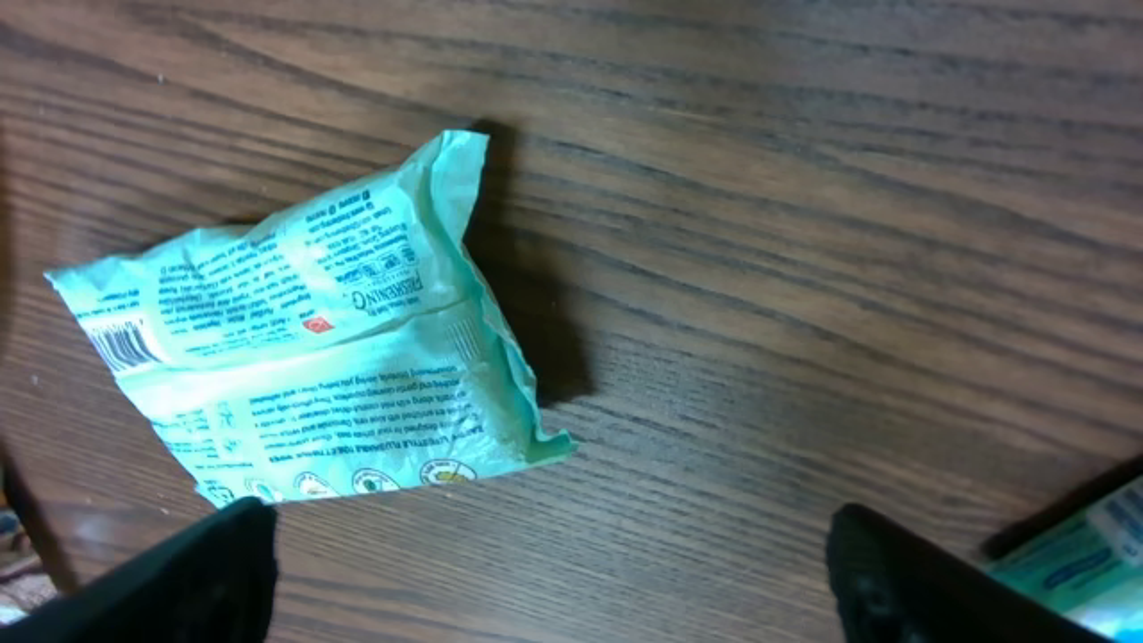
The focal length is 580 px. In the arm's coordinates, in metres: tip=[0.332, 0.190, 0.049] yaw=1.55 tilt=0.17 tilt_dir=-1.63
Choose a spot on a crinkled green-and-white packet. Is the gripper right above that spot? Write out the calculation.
Crinkled green-and-white packet: at (304, 340)
Spot straight below the gripper: (604, 369)
Error right in the picture ≈ -0.064 m
Error up in the picture ≈ 0.014 m
Picture right, in the arm's axes = (cos(yaw), sin(yaw)) = (cos(1.55), sin(1.55)) = (0.021, 1.000)
Picture up, in the arm's axes = (-sin(yaw), cos(yaw)) = (-1.000, 0.021)
Move = error right * picture right + error up * picture up = -0.064 * (0.021, 1.000) + 0.014 * (-1.000, 0.021) = (-0.015, -0.064) m
Goal = tip + move = (0.332, 0.190) + (-0.015, -0.064) = (0.317, 0.126) m
Length of the move = sqrt((-0.015)^2 + (-0.064)^2) = 0.066 m
Lined up (within 0.02 m)? 0.066 >= 0.02, so no
